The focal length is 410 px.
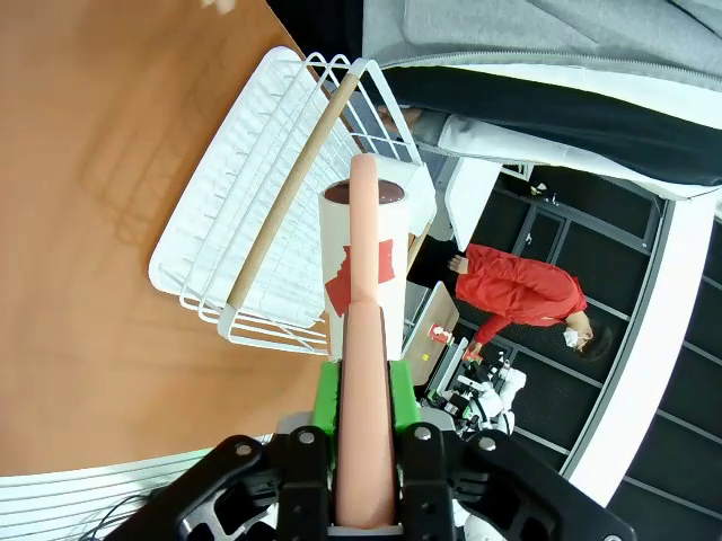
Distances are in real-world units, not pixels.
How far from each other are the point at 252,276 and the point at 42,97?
0.236m

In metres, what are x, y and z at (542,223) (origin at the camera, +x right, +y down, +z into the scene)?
(2.290, -0.668, 4.796)

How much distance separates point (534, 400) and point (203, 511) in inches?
191.88

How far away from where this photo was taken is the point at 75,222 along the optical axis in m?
0.295

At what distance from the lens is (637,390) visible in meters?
3.649

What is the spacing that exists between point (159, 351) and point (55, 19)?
380mm

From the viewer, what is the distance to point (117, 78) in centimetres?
27.3

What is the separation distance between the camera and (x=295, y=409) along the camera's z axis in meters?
0.884

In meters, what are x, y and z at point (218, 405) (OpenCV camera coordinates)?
(-0.227, 0.206, 0.605)

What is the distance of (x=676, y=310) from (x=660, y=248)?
29.48 inches

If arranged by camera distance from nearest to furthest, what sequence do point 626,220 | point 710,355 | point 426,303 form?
point 426,303
point 710,355
point 626,220

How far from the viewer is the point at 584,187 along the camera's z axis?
177.72 inches

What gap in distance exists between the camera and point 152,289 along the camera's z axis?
40.9 centimetres

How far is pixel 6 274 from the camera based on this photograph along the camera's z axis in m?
0.246

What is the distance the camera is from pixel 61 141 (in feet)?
0.832

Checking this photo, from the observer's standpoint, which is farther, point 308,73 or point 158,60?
point 308,73

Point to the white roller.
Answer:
(335,238)

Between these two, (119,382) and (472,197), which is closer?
(119,382)
